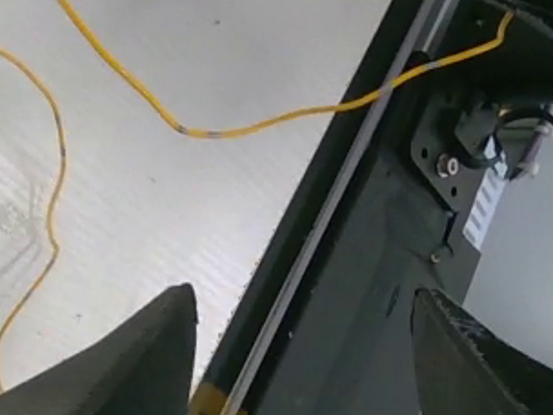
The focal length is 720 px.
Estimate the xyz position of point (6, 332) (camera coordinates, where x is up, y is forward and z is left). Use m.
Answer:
(-0.044, 0.253, 0.095)

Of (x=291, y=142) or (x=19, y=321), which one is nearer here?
(x=19, y=321)

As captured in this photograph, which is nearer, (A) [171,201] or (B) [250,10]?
(A) [171,201]

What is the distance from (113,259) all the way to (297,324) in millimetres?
111

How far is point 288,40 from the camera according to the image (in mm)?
338

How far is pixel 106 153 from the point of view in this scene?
0.28 meters

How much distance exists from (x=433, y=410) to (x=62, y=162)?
187mm

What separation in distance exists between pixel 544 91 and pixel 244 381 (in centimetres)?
23.3

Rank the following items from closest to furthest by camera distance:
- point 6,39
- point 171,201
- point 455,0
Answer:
point 6,39 → point 171,201 → point 455,0

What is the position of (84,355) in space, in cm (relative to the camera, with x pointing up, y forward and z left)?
(-2.2, 10.5, 2.8)

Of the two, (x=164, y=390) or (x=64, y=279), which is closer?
(x=164, y=390)

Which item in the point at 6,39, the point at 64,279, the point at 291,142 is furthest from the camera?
the point at 291,142

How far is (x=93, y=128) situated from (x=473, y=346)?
200 mm

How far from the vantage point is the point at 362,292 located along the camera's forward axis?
0.39 meters

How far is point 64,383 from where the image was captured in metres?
0.09

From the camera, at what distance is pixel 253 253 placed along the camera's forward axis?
0.33 metres

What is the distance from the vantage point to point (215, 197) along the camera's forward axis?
0.32 m

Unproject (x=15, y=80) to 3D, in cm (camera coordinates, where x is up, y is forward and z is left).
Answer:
(4.3, 24.9, 8.9)

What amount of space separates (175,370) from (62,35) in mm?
175

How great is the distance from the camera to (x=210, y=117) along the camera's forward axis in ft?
1.01

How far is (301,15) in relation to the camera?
34.2 centimetres

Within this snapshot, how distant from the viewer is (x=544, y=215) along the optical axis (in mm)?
538

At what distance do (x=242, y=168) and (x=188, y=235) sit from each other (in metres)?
0.04
